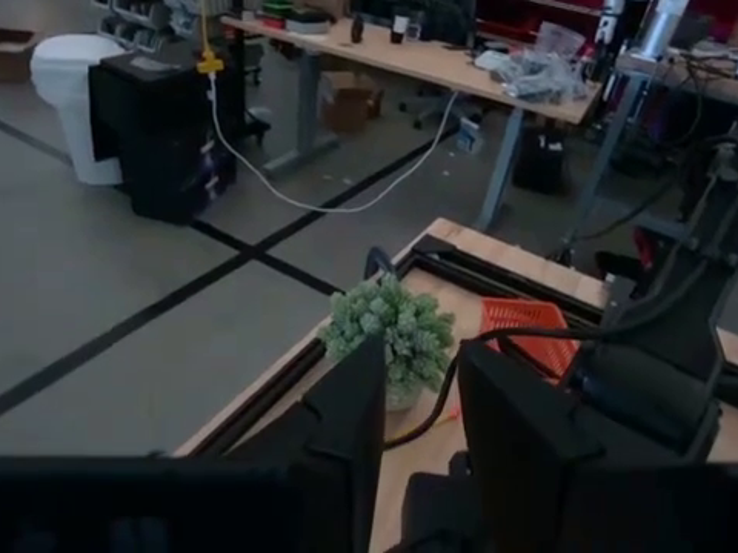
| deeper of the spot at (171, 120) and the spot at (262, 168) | The spot at (262, 168) |
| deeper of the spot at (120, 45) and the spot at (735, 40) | The spot at (120, 45) |
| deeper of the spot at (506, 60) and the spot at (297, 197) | The spot at (297, 197) |
